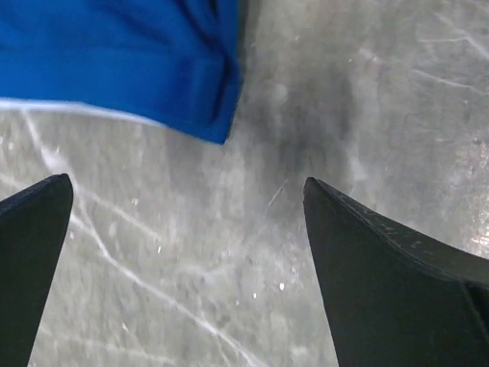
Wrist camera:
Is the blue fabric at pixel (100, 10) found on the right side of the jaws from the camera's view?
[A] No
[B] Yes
A
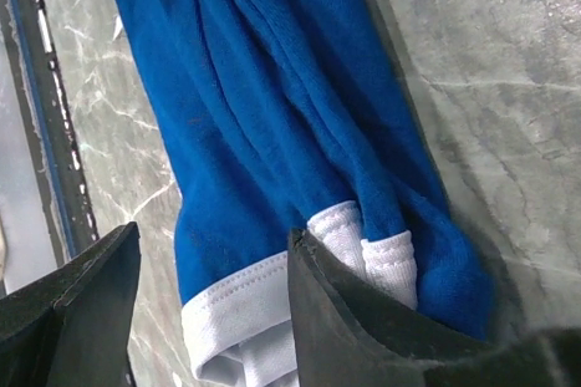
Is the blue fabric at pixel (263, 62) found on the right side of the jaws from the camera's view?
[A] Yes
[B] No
A
